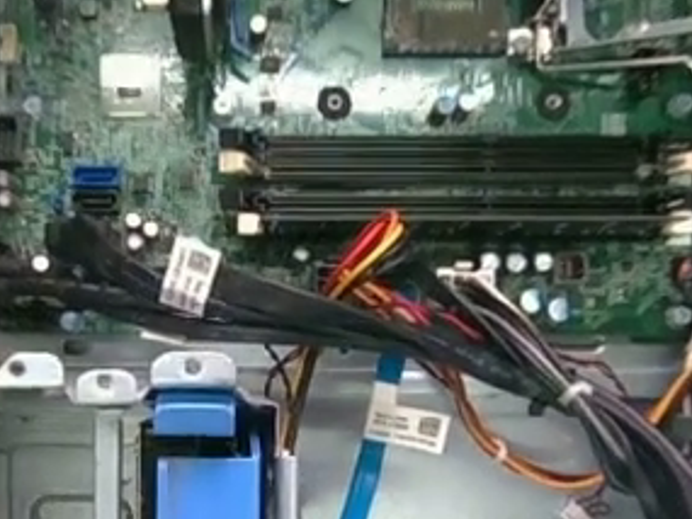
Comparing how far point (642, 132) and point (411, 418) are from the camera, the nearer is point (411, 418).
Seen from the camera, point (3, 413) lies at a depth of 33.5 cm.
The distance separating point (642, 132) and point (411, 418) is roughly 13.6 cm.
